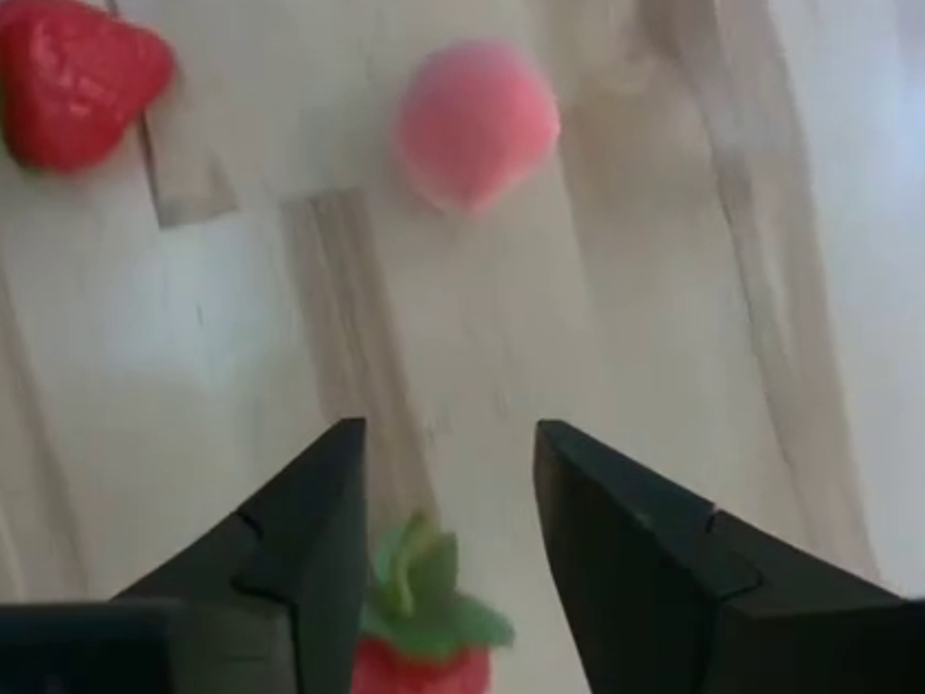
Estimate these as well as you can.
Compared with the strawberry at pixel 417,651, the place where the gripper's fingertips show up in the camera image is higher.
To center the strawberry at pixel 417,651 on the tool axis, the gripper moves 0.3 inches to the left and 2.4 inches down.
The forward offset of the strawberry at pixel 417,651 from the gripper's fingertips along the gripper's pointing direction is 0.9 inches.
